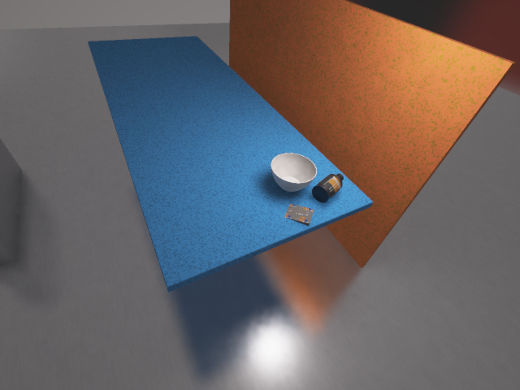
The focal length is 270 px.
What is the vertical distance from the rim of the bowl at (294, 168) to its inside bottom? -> 78 millimetres
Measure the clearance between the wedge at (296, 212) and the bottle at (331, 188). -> 53 millimetres
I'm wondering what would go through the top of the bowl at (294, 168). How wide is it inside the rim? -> 155 millimetres
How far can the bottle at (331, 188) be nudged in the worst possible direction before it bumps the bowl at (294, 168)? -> 18 millimetres
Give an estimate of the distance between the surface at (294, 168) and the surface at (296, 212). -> 193 millimetres
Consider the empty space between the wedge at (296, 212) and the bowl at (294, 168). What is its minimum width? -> 45 millimetres
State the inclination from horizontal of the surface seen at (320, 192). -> 89 degrees
